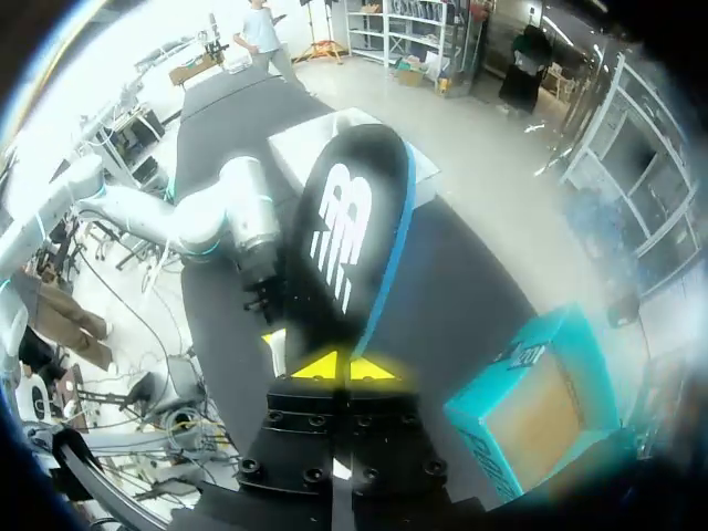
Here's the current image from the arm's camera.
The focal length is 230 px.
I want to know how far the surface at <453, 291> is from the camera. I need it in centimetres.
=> approximately 44.7 centimetres
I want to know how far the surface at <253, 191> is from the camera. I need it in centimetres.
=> approximately 39.8 centimetres
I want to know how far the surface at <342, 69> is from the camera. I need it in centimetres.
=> approximately 287.2 centimetres
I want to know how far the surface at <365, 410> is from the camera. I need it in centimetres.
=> approximately 7.3 centimetres
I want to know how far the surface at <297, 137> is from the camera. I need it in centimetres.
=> approximately 54.8 centimetres
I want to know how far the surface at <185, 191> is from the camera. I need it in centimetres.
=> approximately 65.3 centimetres
